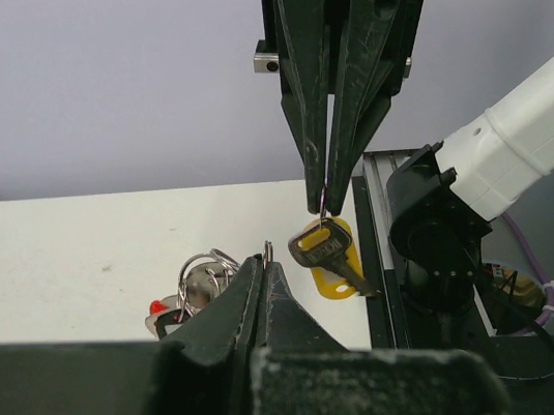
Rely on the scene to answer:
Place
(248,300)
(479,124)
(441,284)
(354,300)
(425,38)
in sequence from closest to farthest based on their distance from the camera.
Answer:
(248,300)
(479,124)
(441,284)
(354,300)
(425,38)

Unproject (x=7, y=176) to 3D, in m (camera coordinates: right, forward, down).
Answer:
(-0.489, 0.735, -0.056)

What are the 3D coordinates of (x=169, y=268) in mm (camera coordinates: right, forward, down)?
(-132, 498, 75)

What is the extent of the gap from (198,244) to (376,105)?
1.243 ft

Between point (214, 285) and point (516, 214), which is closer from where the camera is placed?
point (214, 285)

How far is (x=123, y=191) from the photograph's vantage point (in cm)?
73.3

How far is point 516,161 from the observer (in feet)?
0.930

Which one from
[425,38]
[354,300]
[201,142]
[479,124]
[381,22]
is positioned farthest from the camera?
[201,142]

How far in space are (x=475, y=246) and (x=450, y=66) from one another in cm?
33.9

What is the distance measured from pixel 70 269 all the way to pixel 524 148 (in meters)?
0.514

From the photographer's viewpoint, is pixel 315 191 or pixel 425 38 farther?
pixel 425 38

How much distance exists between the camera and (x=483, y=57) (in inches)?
21.82

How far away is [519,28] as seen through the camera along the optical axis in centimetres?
53.1

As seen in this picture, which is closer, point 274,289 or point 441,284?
point 274,289

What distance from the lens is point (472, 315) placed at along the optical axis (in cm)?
37.6

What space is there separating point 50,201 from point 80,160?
0.084 metres

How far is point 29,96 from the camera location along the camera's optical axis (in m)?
0.643

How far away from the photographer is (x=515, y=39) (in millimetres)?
538

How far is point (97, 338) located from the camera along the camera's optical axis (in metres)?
0.421

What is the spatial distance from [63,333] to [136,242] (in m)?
0.152

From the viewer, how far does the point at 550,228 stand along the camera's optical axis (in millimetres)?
470

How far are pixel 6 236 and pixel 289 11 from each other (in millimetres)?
618

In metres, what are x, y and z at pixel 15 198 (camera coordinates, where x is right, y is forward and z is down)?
(-0.495, 0.763, -0.017)
